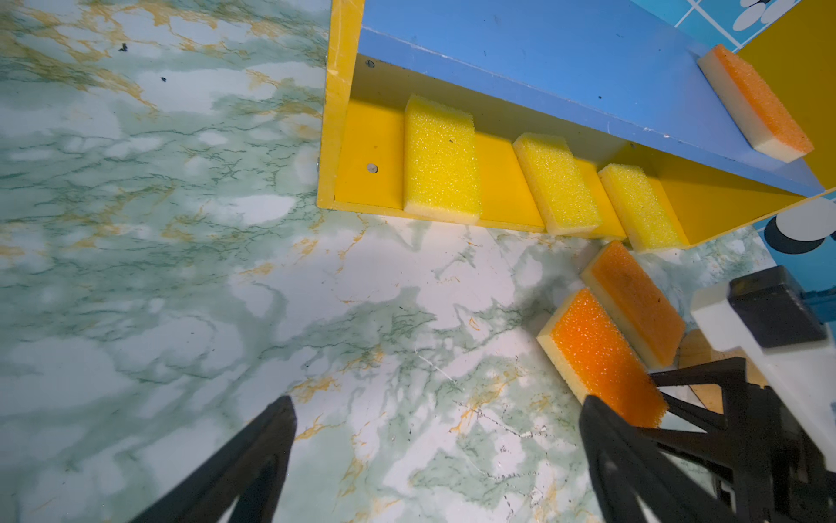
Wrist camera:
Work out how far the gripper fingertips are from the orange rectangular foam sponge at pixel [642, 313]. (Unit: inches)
12 inches

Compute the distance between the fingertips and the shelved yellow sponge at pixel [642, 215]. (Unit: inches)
15 inches

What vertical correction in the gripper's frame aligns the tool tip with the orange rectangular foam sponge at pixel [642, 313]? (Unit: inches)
down 4 inches

